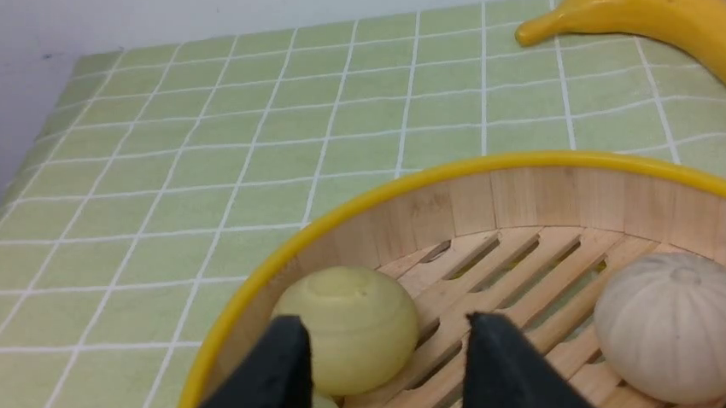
<question>Does pixel 542,188 lie beyond 22 in of the camera? Yes or no?</question>
<answer>No.</answer>
<question>How far is pixel 149,196 from where the picture was taken? No need to be exact. Tell me briefly.</question>
<answer>17 in, roughly.</answer>
<question>Which lies at the greater depth: pixel 219,227 or pixel 148,380? Tell me briefly.</question>
<answer>Probably pixel 219,227.</answer>
<question>Could you estimate how far pixel 72,81 is from the camera? No need to be exact. Tell me briefly.</question>
<answer>23 in.</answer>
<question>Of pixel 196,281 and pixel 301,83, is the latter farther from the camera? Yes or no?</question>
<answer>Yes.</answer>
